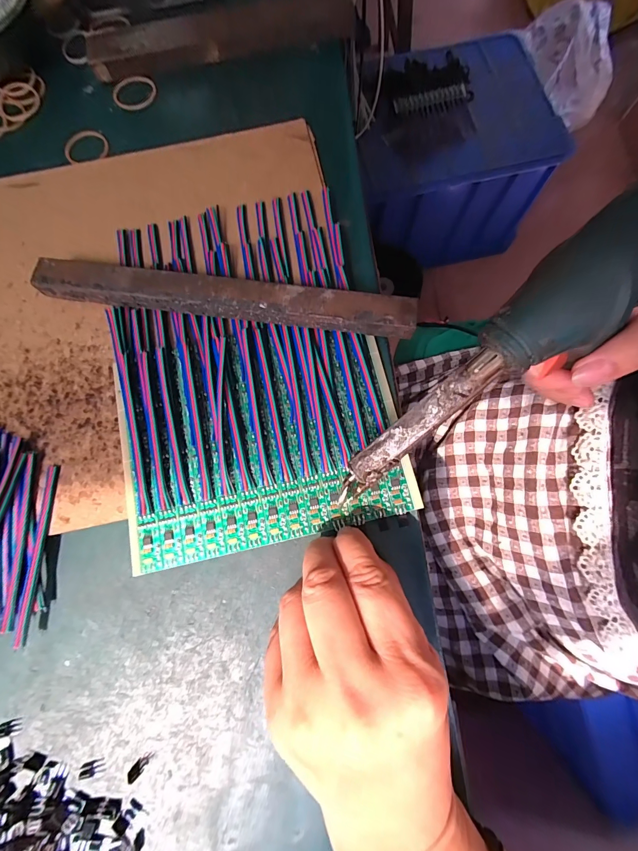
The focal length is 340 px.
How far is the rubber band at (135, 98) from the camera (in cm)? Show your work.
Edge pixels: (111, 94), (157, 94)
Real size ≈ 3.6 cm
Apparent size = 157 - 111 = 46 px
Distance = focal length * real size / apparent size = 340 * 3.6 / 46 = 26.6 cm
